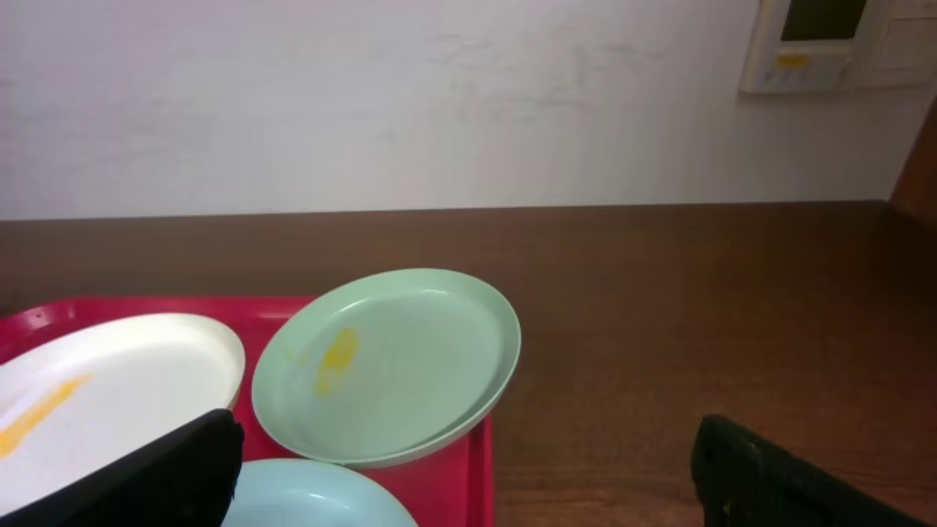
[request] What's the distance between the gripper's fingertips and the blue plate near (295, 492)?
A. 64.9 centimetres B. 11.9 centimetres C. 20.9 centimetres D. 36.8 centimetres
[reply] C
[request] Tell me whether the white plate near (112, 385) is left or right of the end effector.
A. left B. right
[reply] A
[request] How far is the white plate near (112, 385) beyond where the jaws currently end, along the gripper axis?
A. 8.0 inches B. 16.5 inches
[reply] A
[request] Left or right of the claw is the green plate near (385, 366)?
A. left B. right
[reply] A
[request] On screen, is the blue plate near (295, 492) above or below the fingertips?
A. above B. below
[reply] B
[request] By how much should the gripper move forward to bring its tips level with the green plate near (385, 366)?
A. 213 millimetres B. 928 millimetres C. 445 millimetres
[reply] A
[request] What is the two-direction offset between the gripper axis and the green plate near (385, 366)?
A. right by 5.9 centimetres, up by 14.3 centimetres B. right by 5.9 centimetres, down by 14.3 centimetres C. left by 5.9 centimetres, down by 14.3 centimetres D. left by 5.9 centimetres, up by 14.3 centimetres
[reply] C
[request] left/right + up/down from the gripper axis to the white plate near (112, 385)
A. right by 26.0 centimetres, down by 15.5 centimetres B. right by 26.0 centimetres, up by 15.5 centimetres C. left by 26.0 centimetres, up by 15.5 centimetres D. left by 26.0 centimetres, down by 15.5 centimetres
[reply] D
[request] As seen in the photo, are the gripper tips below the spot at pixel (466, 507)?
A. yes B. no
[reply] B
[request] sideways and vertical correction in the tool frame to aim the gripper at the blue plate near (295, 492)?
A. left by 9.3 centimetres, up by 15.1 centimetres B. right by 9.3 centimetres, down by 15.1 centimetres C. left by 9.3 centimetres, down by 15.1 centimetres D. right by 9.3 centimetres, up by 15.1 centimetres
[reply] C
